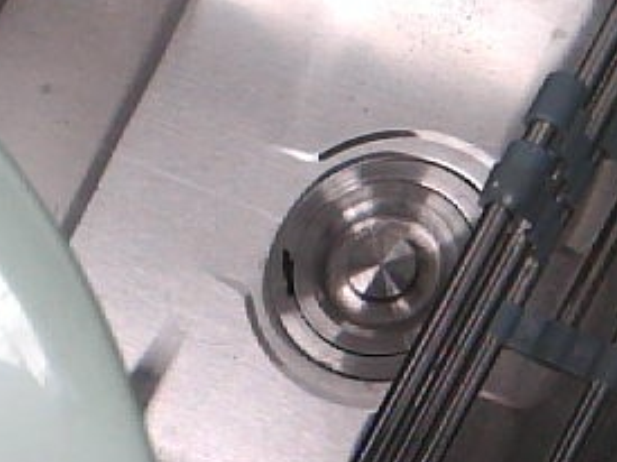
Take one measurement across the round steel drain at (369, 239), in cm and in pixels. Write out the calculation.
Real size: about 10.7 cm
Opposite edges: (308, 359), (413, 156)
Apparent size = sqrt((413 - 308)^2 + (359 - 156)^2) = 229 px
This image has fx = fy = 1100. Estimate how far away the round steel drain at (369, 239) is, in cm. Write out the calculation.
Depth = focal length * real size / apparent size = 1100 * 10.7 / 229 = 51.4 cm
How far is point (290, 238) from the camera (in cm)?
53.6
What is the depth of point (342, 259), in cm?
52.7
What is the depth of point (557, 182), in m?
0.335
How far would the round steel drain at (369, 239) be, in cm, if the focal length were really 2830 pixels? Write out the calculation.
Depth = focal length * real size / apparent size = 2830 * 10.7 / 229 = 132.2 cm
